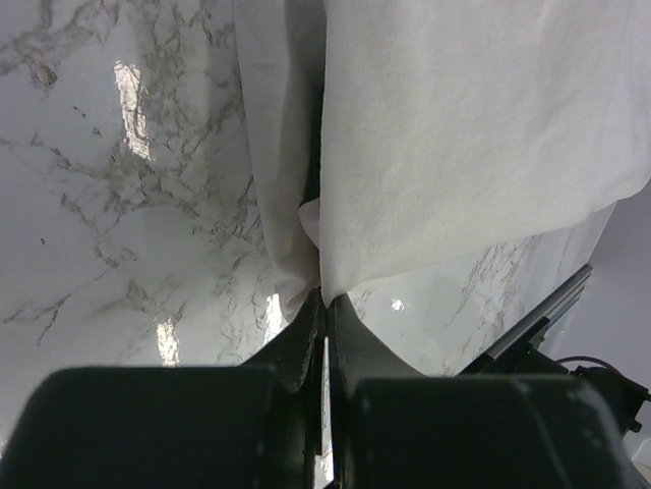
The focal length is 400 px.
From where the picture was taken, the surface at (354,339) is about 0.097 m away.
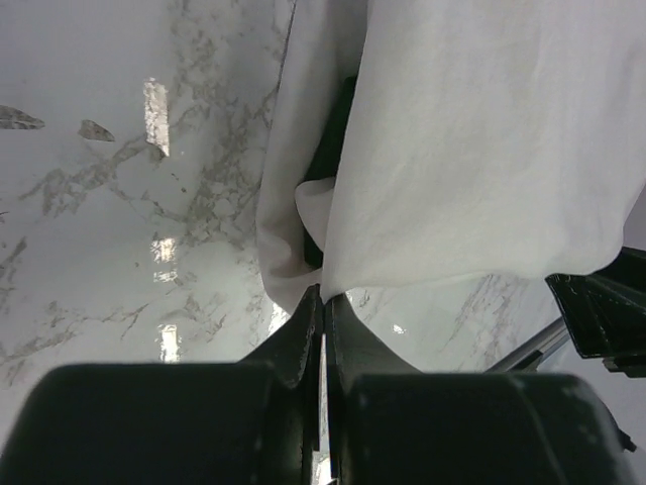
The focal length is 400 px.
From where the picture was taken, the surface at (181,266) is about 0.153 m away.
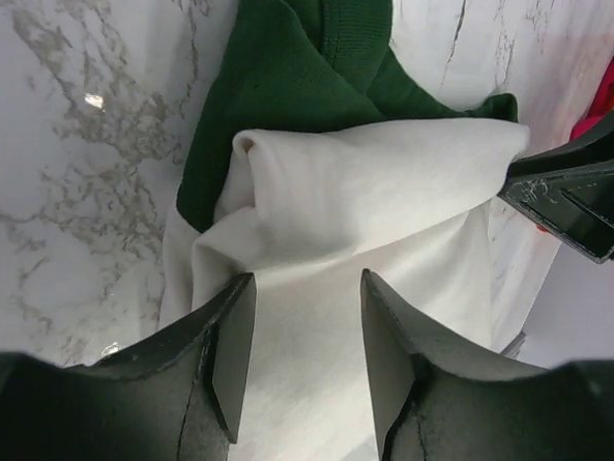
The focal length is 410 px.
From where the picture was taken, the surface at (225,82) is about 0.120 m away.
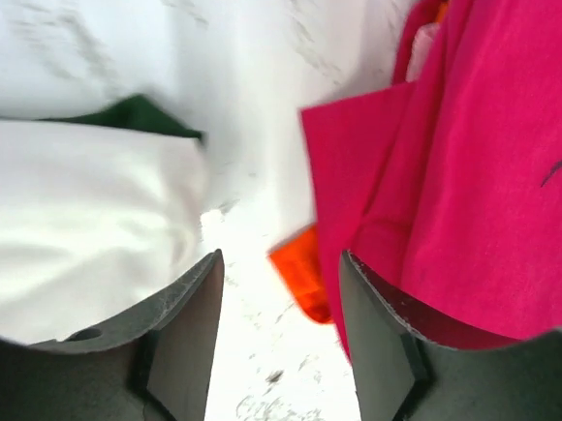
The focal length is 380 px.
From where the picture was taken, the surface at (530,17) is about 0.151 m away.
